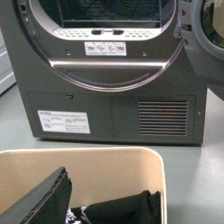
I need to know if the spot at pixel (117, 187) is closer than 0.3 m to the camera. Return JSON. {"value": false}
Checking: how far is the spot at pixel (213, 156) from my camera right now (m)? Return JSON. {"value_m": 0.869}
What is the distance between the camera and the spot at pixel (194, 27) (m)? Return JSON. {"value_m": 0.629}
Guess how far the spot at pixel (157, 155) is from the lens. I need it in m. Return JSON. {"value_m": 0.563}
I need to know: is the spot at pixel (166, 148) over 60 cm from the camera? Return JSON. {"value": true}
